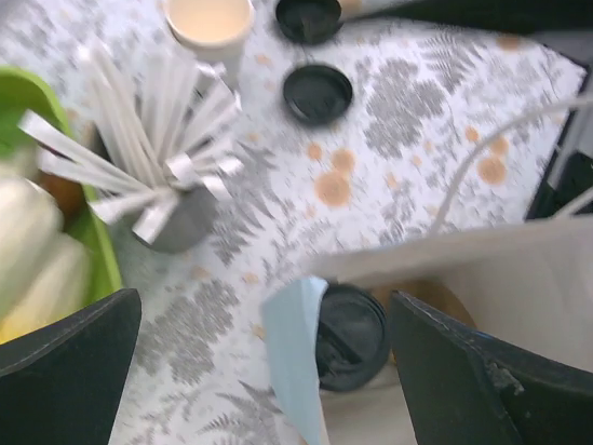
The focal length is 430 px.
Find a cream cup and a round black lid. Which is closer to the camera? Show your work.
Cream cup: pixel (209, 17), depth ≈ 42.7 cm
Round black lid: pixel (308, 13), depth ≈ 58.0 cm
Comparison: 42.7 < 58.0
Closer: cream cup
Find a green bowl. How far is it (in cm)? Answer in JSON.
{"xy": [19, 88], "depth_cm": 44.8}
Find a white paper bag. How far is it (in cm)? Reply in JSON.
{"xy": [538, 304], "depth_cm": 33.5}
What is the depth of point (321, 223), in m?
0.517
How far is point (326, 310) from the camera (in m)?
0.347
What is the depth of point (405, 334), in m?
0.131
